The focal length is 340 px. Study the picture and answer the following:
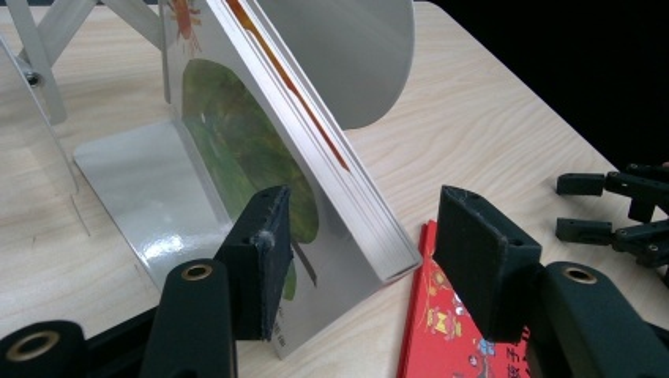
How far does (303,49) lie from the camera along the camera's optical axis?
0.15 metres

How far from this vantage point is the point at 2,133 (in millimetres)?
205

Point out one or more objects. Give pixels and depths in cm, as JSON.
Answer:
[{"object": "book", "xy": [316, 148], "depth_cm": 10.6}]

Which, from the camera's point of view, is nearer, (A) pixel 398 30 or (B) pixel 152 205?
(A) pixel 398 30

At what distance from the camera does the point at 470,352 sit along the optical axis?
8.52 inches

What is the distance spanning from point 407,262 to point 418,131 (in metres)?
0.28

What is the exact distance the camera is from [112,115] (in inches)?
9.35

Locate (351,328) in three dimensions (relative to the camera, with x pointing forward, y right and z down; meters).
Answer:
(0.210, 0.010, 0.086)

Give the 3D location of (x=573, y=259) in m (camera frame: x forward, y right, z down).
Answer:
(0.318, 0.224, 0.066)

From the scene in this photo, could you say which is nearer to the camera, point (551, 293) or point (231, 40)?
point (551, 293)

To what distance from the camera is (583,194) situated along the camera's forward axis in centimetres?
35.5

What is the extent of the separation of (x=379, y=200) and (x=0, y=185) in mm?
217

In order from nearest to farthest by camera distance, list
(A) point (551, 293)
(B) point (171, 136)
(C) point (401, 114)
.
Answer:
(A) point (551, 293), (B) point (171, 136), (C) point (401, 114)

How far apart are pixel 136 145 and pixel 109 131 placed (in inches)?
0.84

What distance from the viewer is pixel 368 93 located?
131mm

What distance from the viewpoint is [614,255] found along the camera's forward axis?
340 millimetres

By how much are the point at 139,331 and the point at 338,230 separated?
0.176ft

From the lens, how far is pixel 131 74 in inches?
10.41
